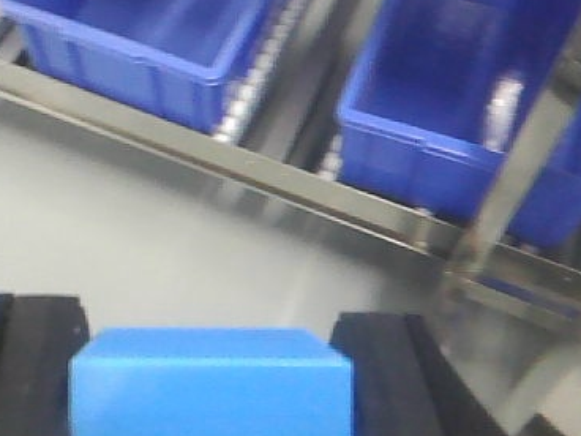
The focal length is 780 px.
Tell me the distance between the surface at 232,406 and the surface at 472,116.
4.0 feet
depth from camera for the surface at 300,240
4.2 feet
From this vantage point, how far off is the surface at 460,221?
3.5 feet
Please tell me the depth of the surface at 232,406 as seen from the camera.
0.3 feet
